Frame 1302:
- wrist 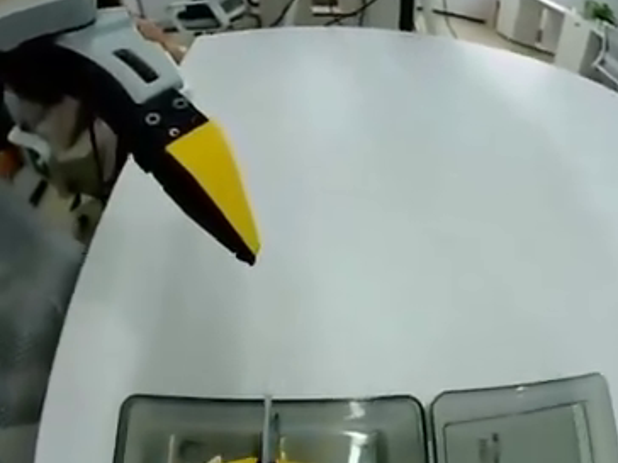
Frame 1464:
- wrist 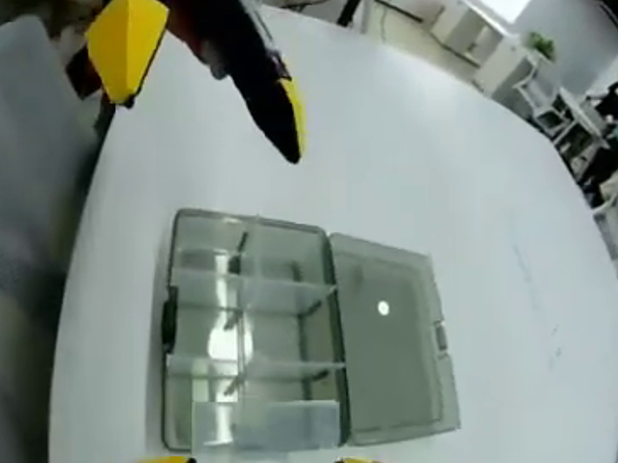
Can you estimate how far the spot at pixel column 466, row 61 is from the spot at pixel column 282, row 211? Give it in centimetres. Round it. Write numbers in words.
Four hundred ninety centimetres.

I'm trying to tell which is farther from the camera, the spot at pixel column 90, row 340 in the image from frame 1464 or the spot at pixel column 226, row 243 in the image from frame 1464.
The spot at pixel column 226, row 243 in the image from frame 1464.

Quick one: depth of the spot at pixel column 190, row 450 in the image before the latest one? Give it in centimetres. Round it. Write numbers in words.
Fourteen centimetres.

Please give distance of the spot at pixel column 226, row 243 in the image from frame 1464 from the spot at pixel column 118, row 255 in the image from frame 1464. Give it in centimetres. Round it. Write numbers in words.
Nine centimetres.

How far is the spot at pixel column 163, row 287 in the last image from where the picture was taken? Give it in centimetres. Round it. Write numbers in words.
Twenty-six centimetres.

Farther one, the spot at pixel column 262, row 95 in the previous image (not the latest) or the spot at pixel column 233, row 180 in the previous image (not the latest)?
The spot at pixel column 262, row 95 in the previous image (not the latest).

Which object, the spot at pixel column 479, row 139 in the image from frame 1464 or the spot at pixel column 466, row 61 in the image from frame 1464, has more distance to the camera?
The spot at pixel column 466, row 61 in the image from frame 1464.

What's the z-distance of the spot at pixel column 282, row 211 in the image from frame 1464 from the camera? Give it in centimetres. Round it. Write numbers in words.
Thirty-four centimetres.

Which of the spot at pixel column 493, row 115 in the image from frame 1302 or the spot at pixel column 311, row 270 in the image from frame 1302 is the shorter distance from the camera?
The spot at pixel column 311, row 270 in the image from frame 1302.

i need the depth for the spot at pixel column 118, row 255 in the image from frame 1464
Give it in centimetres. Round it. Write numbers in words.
Twenty-five centimetres.

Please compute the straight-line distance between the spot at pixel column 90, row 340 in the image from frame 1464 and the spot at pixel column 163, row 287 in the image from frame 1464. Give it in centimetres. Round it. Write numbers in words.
Seven centimetres.

